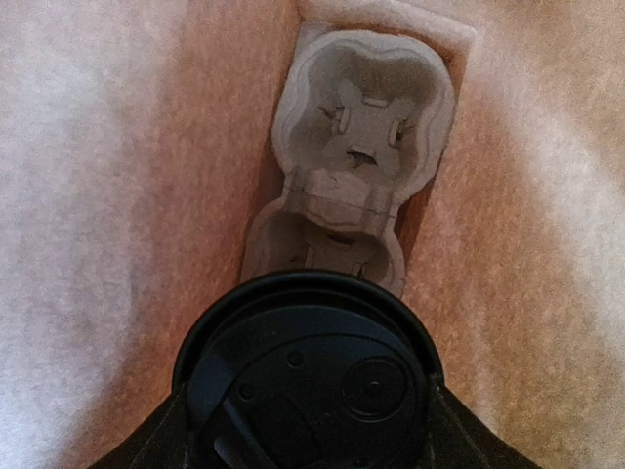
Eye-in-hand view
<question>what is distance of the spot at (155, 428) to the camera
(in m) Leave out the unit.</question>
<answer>0.062</answer>
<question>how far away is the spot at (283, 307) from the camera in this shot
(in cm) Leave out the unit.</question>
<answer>8.1</answer>
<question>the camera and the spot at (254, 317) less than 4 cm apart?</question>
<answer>no</answer>
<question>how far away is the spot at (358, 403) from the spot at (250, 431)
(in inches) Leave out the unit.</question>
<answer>1.1</answer>
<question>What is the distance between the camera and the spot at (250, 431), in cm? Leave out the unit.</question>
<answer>7.1</answer>
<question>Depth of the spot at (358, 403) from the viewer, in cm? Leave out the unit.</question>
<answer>7.2</answer>
